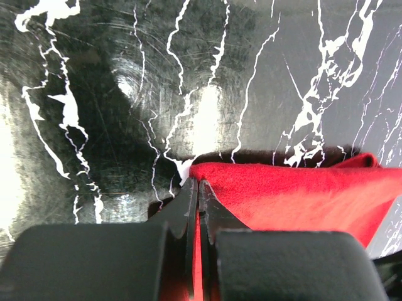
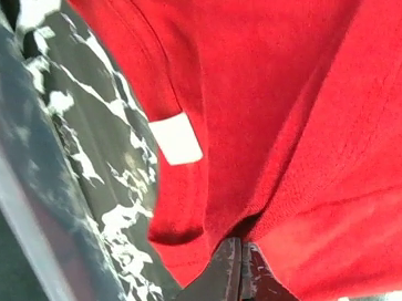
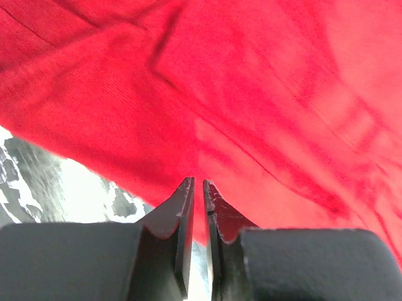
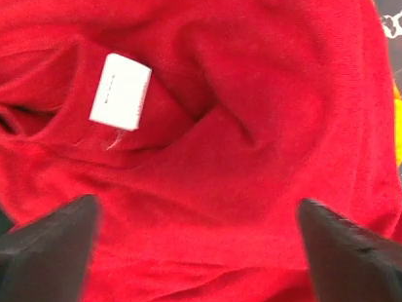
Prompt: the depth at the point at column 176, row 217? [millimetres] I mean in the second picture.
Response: 263

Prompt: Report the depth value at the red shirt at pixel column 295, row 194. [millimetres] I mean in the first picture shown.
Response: 174

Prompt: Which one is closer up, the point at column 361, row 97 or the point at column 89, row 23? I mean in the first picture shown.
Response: point at column 89, row 23

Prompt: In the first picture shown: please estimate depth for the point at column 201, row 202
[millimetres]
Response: 104

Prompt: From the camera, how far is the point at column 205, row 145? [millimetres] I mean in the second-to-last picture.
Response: 158

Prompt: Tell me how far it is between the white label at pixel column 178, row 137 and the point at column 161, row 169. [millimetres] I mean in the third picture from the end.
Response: 28

